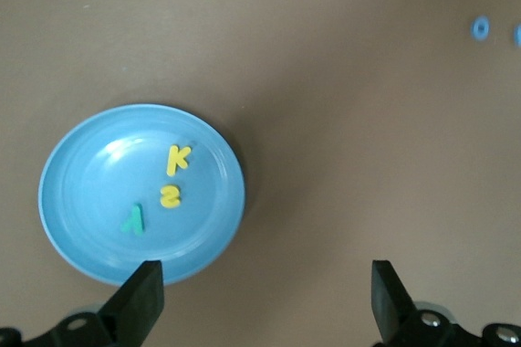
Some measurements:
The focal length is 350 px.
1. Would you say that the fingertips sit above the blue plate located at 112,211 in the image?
no
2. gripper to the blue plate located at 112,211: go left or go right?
left
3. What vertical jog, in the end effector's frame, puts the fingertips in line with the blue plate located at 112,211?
down 0.039 m
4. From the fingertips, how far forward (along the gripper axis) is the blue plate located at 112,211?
0.206 m
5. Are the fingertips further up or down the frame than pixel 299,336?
up
